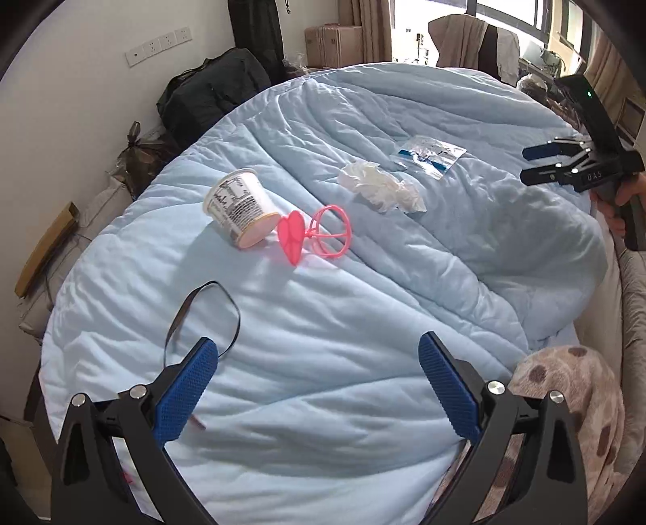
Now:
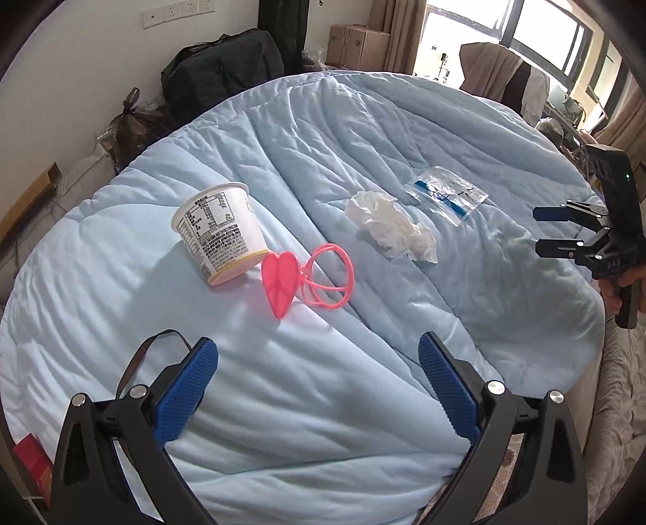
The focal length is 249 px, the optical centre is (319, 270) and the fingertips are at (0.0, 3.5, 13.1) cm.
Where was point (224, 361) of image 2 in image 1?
[253, 301]
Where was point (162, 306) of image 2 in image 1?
[201, 267]
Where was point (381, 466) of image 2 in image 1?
[404, 388]
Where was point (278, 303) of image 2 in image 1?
[293, 253]
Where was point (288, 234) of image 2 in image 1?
[295, 208]
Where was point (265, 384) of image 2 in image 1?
[289, 315]
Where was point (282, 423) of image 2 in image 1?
[307, 347]
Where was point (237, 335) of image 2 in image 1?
[263, 279]
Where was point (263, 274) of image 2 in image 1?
[279, 235]
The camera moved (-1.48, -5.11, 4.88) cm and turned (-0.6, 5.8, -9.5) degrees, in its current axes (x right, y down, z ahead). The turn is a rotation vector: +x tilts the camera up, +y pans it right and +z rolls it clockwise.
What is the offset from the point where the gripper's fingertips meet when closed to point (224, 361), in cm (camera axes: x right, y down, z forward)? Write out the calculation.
Match in image 1: (253, 301)
Lens distortion: too large to triangulate
Depth by eye ≈ 15.8 cm
Right of the camera ≈ -6.7 cm
Down from the camera ≈ 6.4 cm
From the fingertips = (right, down, depth) − fingertips = (-6.7, 6.4, 15.8) − (0.0, 3.5, 13.1) = (-6.7, 2.9, 2.7) cm
Between the fingers? no
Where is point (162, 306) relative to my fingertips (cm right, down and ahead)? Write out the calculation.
Match in image 1: (201, 267)
Lens distortion: too large to triangulate
Depth by eye ≈ 15.7 cm
Right of the camera ≈ -11.7 cm
Down from the camera ≈ 2.7 cm
From the fingertips = (right, down, depth) − fingertips = (-11.7, 2.7, 15.7) − (0.0, 3.5, 13.1) = (-11.7, -0.8, 2.6) cm
Between the fingers? no
